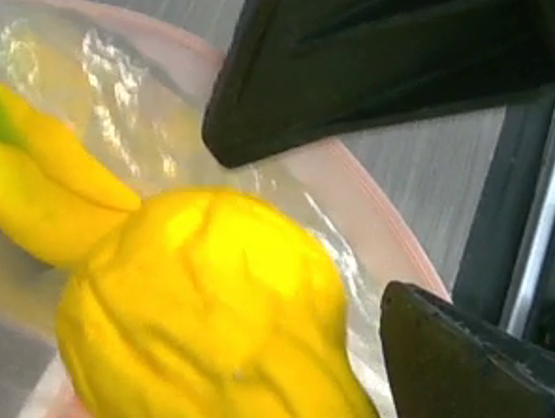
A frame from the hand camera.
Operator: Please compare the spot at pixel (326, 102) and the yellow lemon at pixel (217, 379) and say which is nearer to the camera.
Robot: yellow lemon at pixel (217, 379)
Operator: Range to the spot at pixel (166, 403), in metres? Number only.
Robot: 0.134
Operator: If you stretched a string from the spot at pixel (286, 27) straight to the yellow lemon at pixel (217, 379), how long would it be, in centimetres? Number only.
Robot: 7.0
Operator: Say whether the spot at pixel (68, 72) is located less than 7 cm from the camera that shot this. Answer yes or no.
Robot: no
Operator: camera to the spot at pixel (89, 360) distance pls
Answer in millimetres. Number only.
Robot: 142
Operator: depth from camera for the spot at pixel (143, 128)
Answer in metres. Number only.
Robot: 0.172
